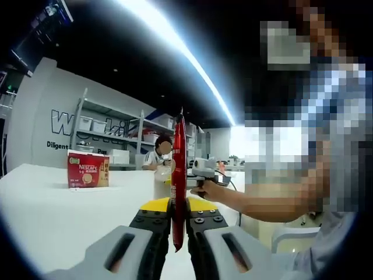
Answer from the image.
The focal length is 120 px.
Need to know the nearer one: point column 148, row 218 or the coffee pouch located at column 178, row 180. Answer in a sentence. Depth-wise, of point column 148, row 218 and the coffee pouch located at column 178, row 180, the nearer is point column 148, row 218.
Need to know the nearer one: point column 120, row 182 or point column 244, row 202. Answer in a sentence. Depth-wise, of point column 120, row 182 and point column 244, row 202, the nearer is point column 244, row 202.
Need to know the nearer one: point column 167, row 213 or point column 215, row 93. Answer in a sentence. Depth-wise, of point column 167, row 213 and point column 215, row 93, the nearer is point column 167, row 213.
Need to know the nearer one: point column 179, row 179 or point column 191, row 126. Answer in a sentence. Depth-wise, of point column 179, row 179 and point column 191, row 126, the nearer is point column 179, row 179.
